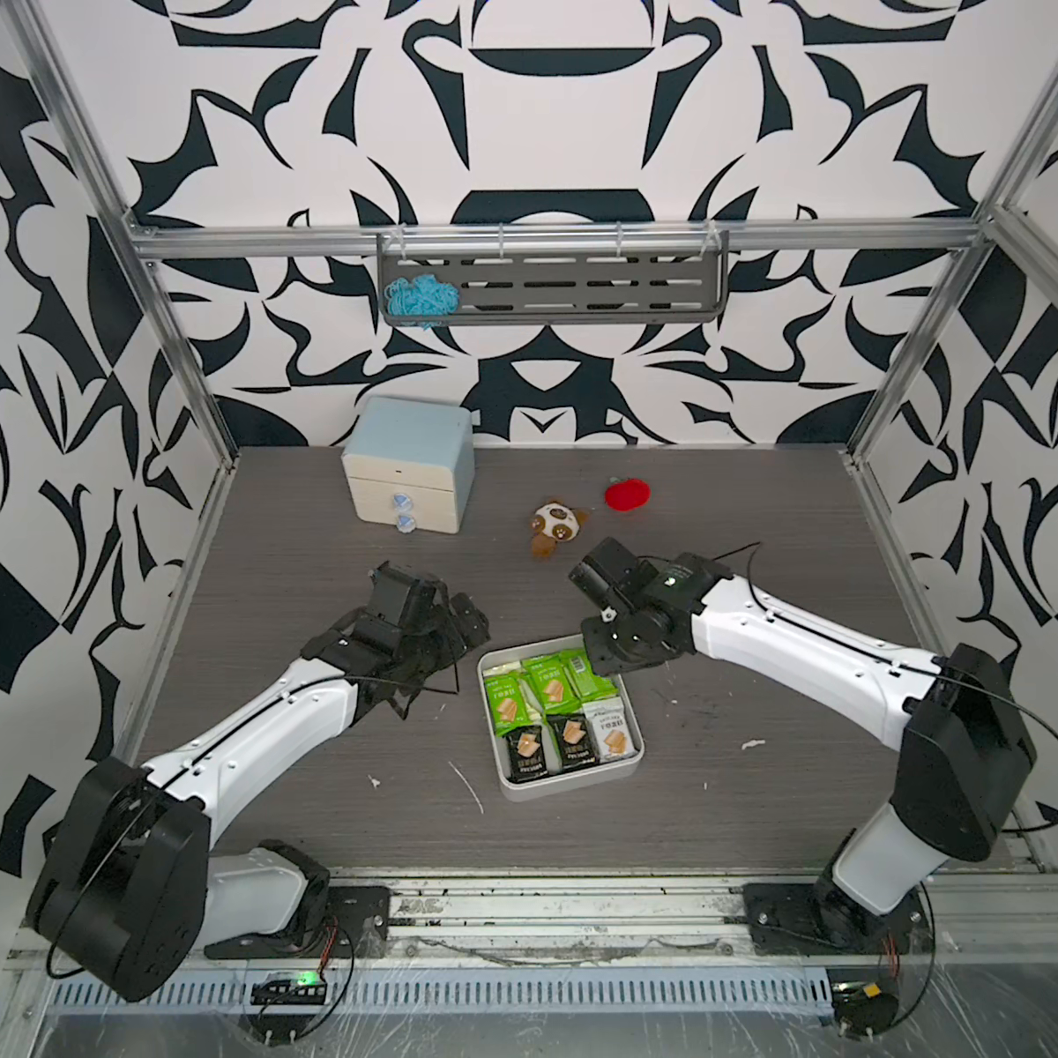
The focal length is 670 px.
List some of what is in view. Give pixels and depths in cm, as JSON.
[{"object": "white cookie packet", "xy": [607, 720], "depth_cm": 87.2}, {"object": "red plush heart", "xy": [625, 495], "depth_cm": 114.1}, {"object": "white storage box", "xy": [510, 788], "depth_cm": 80.5}, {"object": "blue crochet item", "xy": [428, 301], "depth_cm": 92.0}, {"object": "brown white plush toy", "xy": [554, 521], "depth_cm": 108.1}]
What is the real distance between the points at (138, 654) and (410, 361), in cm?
62.1
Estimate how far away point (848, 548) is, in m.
1.10
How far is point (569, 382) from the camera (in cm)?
115.9
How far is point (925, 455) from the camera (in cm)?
106.6
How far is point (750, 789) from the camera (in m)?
0.86
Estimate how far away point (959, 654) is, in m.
0.47
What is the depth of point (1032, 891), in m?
0.78
